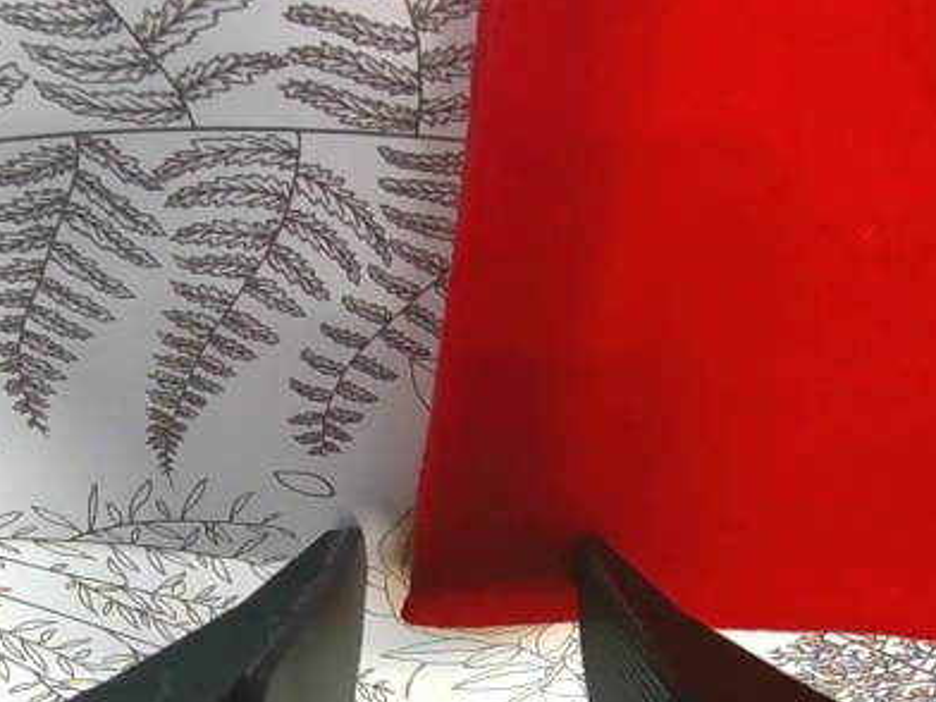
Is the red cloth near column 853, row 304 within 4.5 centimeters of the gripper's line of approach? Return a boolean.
false
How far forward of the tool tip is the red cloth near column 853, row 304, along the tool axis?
Along the tool axis, the red cloth near column 853, row 304 sits beyond the tool tip by 0.9 centimeters.
